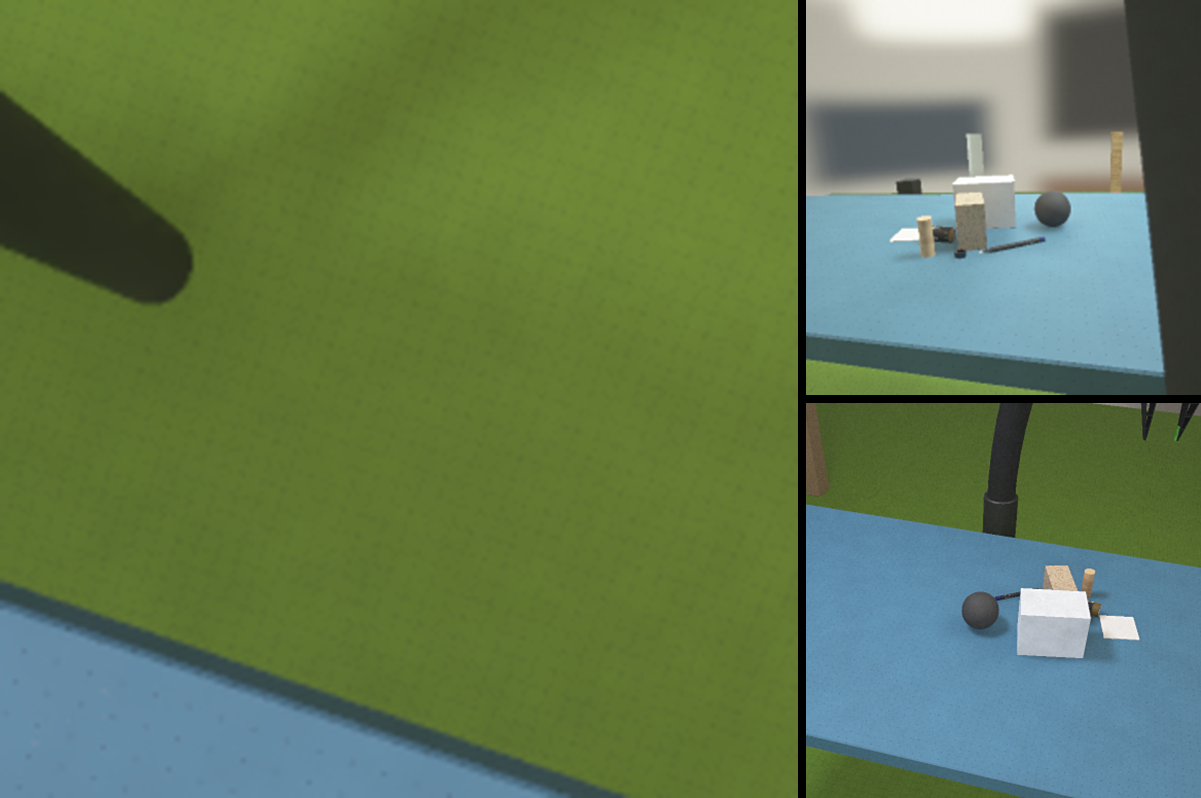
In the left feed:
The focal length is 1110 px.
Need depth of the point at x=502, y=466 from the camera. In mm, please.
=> Roughly 1188 millimeters.
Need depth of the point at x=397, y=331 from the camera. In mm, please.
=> Roughly 1193 millimeters.
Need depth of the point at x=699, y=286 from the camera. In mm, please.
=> Roughly 1187 millimeters.
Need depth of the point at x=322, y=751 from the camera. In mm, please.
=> Roughly 375 millimeters.
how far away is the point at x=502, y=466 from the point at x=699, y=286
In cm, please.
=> Roughly 27.6 centimeters.
